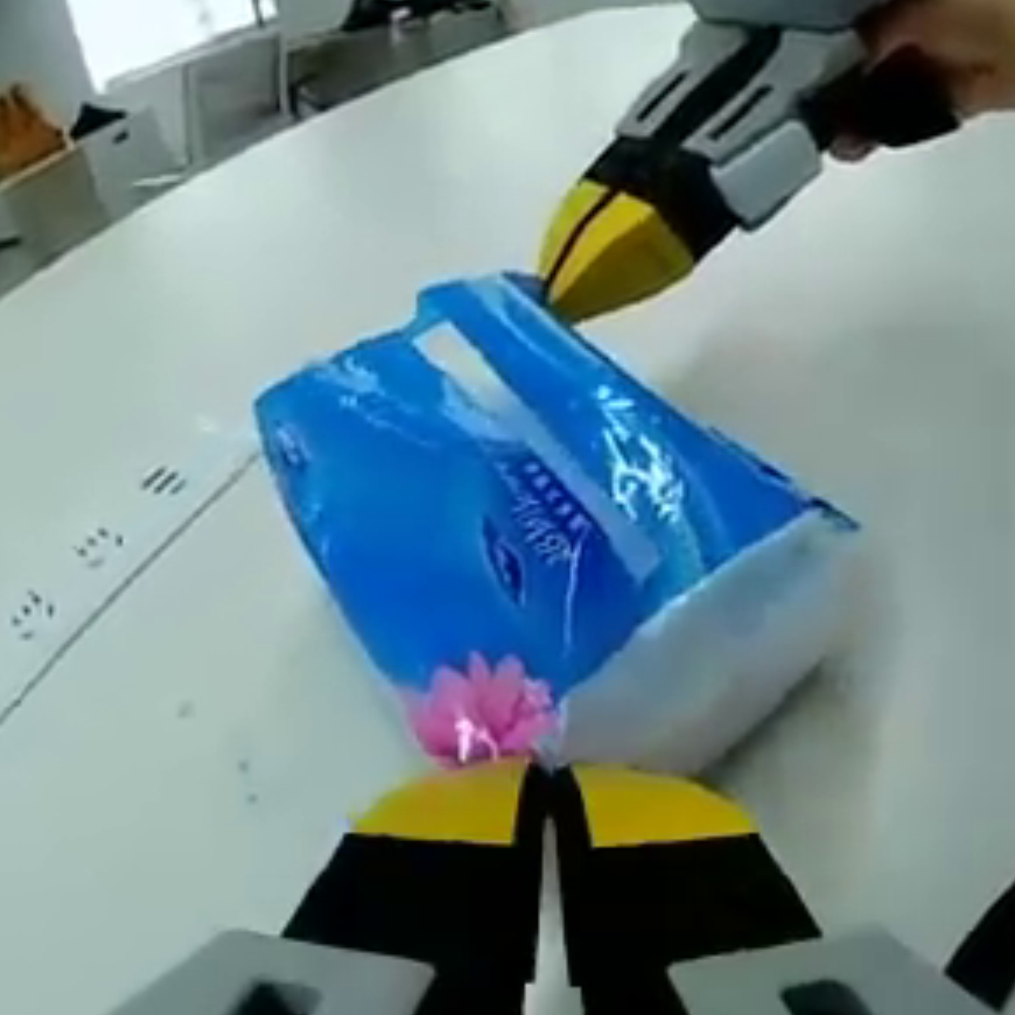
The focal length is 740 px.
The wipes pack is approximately 8.2 cm in width.
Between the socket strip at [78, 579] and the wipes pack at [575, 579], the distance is 22.7 cm.
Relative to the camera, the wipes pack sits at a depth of 13.0 cm.
